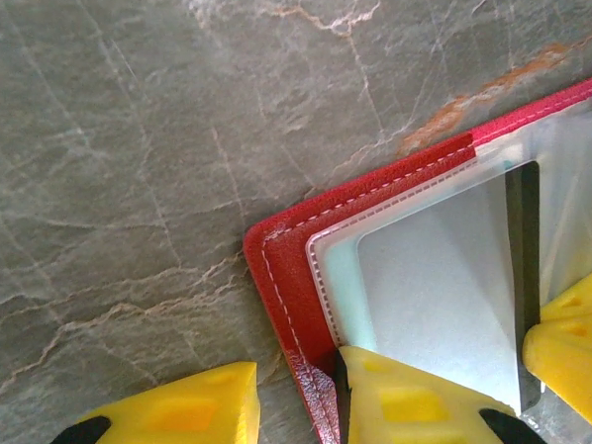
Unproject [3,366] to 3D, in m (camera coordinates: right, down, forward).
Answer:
(-0.052, 0.026, 0.070)

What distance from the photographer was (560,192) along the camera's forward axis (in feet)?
0.349

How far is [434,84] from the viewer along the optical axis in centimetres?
8.5

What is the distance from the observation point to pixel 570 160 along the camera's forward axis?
0.342 ft

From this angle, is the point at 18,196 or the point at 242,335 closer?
the point at 18,196

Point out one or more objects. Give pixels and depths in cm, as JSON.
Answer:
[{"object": "dark strip", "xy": [522, 261], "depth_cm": 10.8}]

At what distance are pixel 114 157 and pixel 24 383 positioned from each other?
0.046 meters

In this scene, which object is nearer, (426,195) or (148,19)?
(148,19)

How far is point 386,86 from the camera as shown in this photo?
0.080m

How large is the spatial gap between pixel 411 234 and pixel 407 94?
31 millimetres

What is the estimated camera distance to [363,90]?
0.258 ft

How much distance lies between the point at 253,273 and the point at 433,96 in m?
0.055

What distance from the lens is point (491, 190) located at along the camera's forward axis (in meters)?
0.096

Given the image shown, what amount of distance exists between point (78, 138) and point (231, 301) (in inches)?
1.66

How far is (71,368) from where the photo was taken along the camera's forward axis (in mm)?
74

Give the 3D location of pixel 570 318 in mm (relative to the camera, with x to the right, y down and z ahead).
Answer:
(80, 28, 111)

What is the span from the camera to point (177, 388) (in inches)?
2.88
